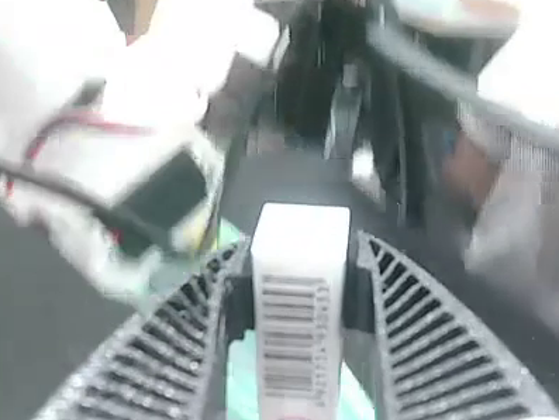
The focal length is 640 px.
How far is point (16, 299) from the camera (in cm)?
47.6
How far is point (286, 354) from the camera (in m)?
0.13
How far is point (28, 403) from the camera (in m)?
0.40
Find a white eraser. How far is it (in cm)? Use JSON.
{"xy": [299, 330], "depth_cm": 12.7}
